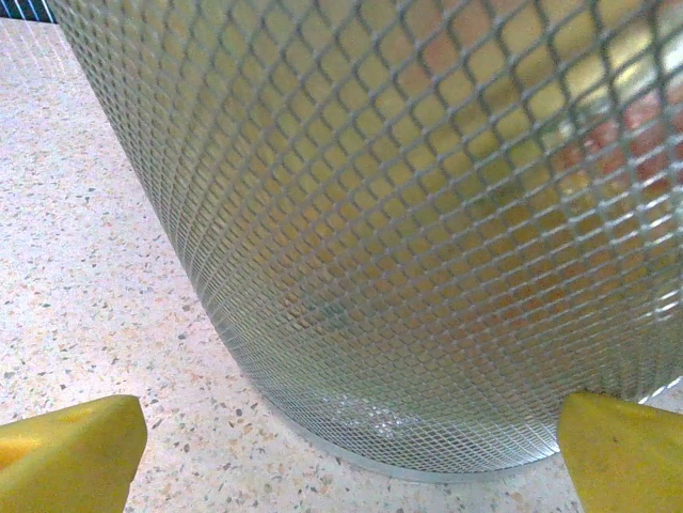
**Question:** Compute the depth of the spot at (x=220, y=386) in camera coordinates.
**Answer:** 19.0 cm

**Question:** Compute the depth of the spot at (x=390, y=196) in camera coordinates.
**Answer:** 6.2 cm

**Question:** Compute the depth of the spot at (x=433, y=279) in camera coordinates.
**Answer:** 7.1 cm

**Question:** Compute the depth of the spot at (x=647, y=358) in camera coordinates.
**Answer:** 8.3 cm

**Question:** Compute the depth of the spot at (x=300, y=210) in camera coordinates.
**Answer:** 7.0 cm

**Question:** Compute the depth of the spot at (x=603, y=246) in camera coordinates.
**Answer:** 6.2 cm

